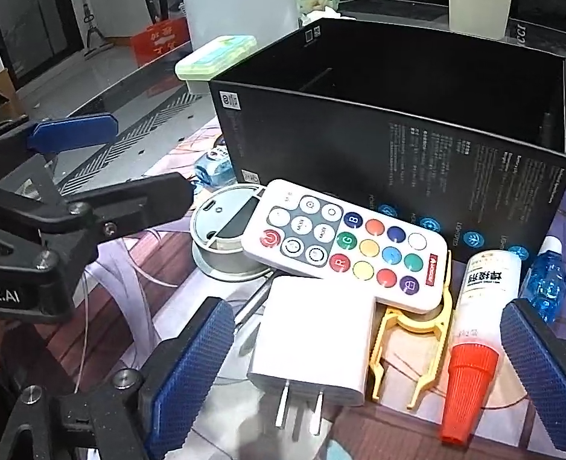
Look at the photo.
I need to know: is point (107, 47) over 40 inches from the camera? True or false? True
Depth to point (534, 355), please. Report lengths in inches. That's 2.9 inches.
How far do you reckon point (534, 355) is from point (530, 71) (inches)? I'd say 7.0 inches.
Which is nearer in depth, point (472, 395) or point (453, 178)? Point (472, 395) sits closer.
